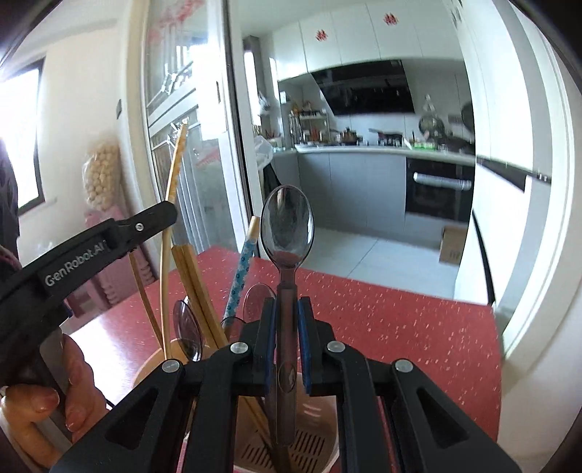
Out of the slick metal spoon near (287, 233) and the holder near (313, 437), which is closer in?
slick metal spoon

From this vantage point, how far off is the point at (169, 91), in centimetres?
58.0

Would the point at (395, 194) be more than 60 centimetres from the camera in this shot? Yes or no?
yes

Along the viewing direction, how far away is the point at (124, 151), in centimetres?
93.4

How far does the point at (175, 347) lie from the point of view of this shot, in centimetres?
15.9

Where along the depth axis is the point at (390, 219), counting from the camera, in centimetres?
166.8

